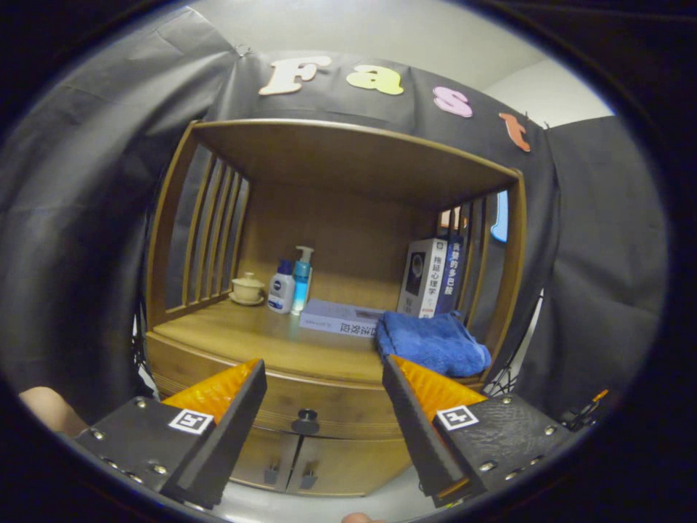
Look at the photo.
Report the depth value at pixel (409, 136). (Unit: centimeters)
About 29.3 centimeters
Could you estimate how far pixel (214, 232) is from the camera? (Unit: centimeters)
About 45.1 centimeters
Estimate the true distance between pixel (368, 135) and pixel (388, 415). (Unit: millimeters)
About 459 millimeters
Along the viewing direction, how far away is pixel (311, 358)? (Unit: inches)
About 12.7 inches
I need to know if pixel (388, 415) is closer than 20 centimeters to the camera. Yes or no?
No
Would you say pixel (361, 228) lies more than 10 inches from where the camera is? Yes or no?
Yes
